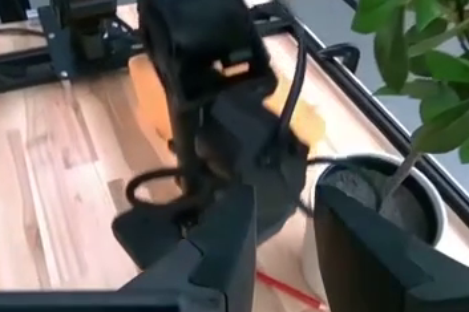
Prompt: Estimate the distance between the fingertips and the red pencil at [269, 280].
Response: I'd put it at 417mm.

